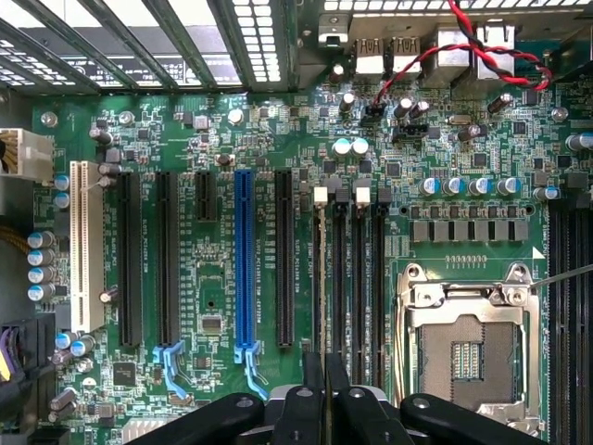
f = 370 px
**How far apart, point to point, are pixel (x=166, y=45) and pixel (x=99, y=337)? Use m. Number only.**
0.163

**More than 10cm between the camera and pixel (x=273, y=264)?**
Yes

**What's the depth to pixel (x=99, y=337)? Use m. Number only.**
0.196

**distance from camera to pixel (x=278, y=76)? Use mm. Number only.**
176

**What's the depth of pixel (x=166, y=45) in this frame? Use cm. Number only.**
19.7

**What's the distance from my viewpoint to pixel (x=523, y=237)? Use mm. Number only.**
187

